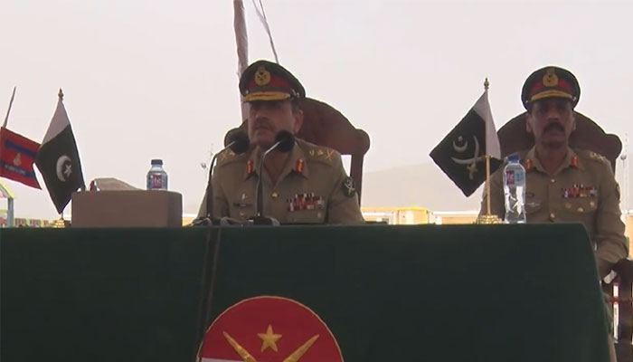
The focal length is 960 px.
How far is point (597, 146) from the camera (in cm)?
401.3
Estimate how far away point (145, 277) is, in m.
2.617
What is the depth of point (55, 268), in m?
2.683
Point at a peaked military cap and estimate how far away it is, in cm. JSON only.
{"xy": [269, 82], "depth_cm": 381.0}
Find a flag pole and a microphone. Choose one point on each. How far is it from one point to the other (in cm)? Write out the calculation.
Flag pole: pixel (487, 182), depth ~ 286.6 cm
Microphone: pixel (281, 147), depth ~ 293.3 cm
Gap in the image plane ~ 63.0 cm
Depth gap = 293.3 - 286.6 = 6.7 cm
Distance = sqrt(gap in the image plane**2 + depth gap**2) = sqrt(63.0**2 + 6.7**2) = 63.4 cm
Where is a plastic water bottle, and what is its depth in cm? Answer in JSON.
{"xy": [514, 191], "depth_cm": 362.8}
